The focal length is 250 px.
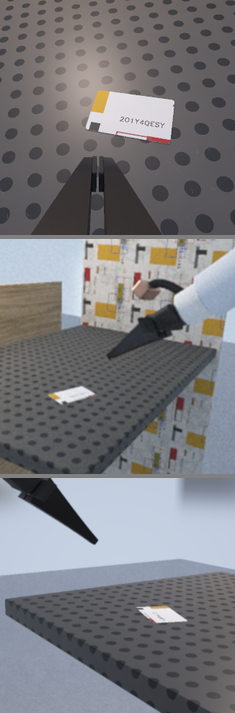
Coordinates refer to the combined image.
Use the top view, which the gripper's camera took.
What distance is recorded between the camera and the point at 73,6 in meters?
0.39

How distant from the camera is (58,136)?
260 millimetres

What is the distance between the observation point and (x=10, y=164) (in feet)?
0.80

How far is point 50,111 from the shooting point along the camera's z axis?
278 millimetres
